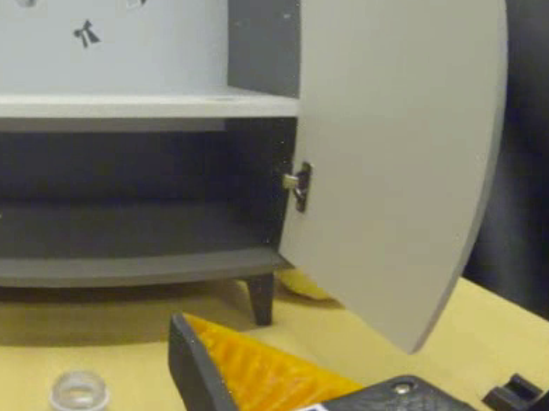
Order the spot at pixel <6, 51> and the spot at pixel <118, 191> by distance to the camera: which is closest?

The spot at pixel <6, 51>.

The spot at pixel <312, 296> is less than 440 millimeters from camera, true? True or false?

False.

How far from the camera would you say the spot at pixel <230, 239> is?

604 millimeters.

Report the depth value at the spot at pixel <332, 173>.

488 millimeters.

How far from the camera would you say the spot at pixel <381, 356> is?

608 millimeters.

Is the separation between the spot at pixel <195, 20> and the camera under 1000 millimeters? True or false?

True.

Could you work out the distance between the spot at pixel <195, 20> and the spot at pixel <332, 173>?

423 millimeters.

